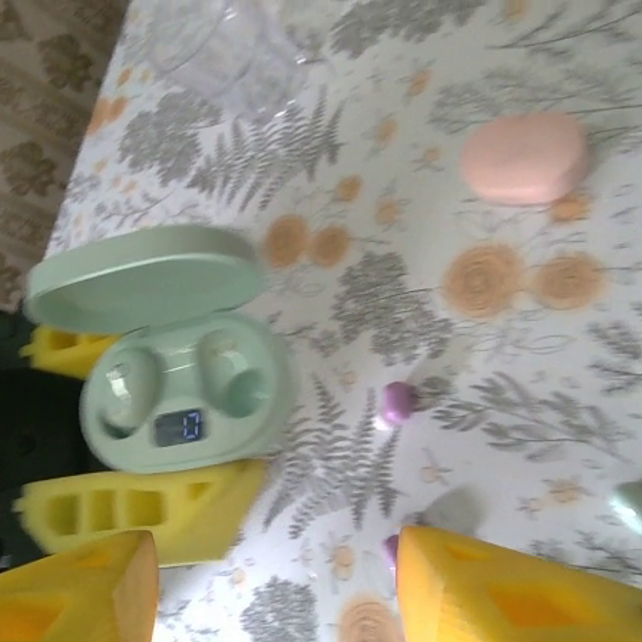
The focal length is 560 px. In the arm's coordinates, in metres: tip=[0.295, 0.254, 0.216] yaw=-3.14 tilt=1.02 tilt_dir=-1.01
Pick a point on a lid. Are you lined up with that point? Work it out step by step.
Lid: at (169, 272)
Going straight down, the gripper lands at: (579, 553)
Error right in the picture ≈ -0.029 m
Error up in the picture ≈ 0.062 m
Picture right, in the arm's axes = (cos(yaw), sin(yaw)) = (cos(-3.14), sin(-3.14)) = (-1.000, -0.002)
Picture up, in the arm's axes = (-sin(yaw), cos(yaw)) = (0.002, -1.000)
Move = error right · picture right + error up · picture up = -0.029 · (-1.000, -0.002) + 0.062 · (0.002, -1.000) = (0.029, -0.062) m
Goal = tip + move = (0.295, 0.254) + (0.029, -0.062) = (0.324, 0.192) m
Length of the move = √(0.029² + (-0.062)²) = 0.068 m
Lined up (within 0.02 m)? 0.068 ≥ 0.02, so no
